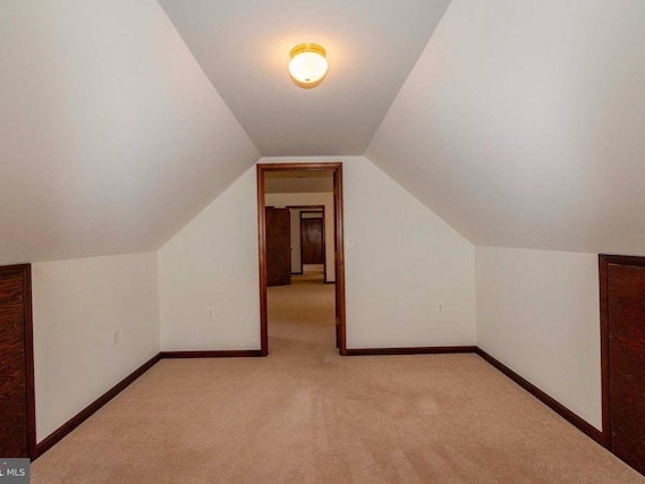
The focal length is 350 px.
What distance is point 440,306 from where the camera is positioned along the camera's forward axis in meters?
3.47

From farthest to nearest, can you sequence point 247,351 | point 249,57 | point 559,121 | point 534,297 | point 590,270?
point 247,351 > point 534,297 > point 590,270 > point 249,57 > point 559,121

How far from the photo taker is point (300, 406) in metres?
2.38

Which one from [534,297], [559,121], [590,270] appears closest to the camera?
[559,121]

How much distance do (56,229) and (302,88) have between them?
147cm

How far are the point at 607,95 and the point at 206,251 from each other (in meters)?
3.16

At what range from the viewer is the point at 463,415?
7.31 feet

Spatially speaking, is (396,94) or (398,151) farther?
(398,151)

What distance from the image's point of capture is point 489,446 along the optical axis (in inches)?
75.1

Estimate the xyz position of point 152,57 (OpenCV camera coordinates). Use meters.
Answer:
(-0.67, -0.73, 1.37)

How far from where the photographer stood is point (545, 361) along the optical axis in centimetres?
237

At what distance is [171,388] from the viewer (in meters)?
2.69

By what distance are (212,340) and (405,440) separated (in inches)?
84.6

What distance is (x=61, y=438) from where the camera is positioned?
198cm

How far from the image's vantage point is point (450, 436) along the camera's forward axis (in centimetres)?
200

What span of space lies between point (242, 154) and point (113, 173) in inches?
54.5

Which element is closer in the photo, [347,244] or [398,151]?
[398,151]

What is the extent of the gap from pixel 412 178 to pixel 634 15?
2.18 metres

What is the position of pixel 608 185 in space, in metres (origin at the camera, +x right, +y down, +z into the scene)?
(1.11, -0.22, 1.40)

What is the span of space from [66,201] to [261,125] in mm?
1335

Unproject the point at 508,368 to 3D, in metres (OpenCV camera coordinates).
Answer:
(1.48, 1.01, 2.83)

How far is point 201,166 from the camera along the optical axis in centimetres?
254

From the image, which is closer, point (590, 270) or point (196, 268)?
point (590, 270)
